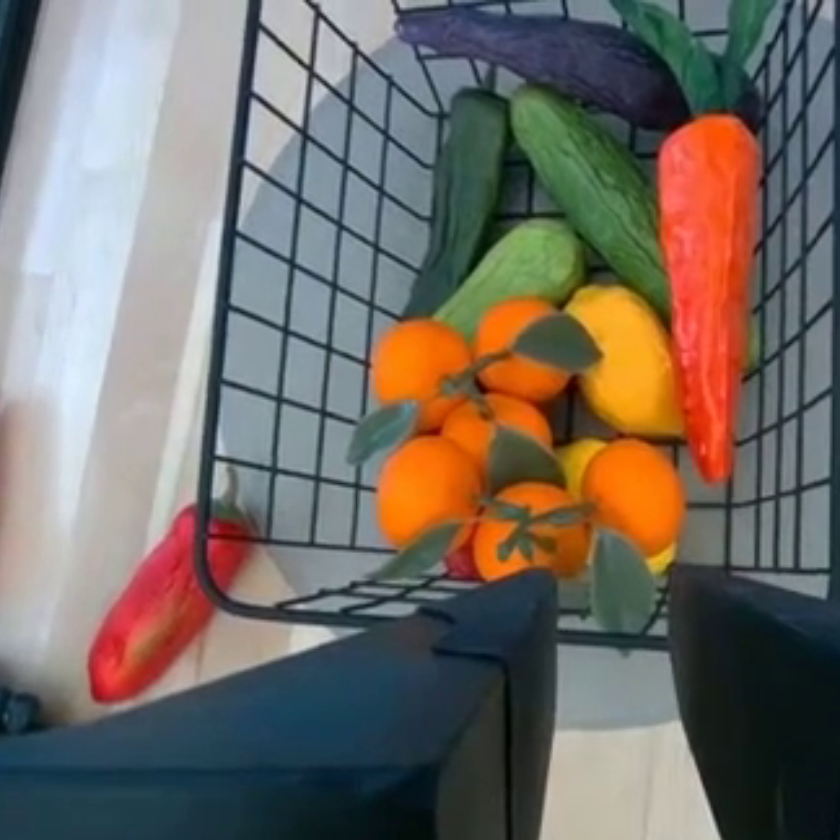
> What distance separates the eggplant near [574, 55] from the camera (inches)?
I'd estimate 14.3 inches.
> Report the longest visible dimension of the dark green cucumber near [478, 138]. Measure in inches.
Probably 4.1 inches.
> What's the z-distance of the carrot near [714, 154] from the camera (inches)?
13.1 inches, roughly.
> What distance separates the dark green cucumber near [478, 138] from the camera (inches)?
Maybe 15.6 inches.
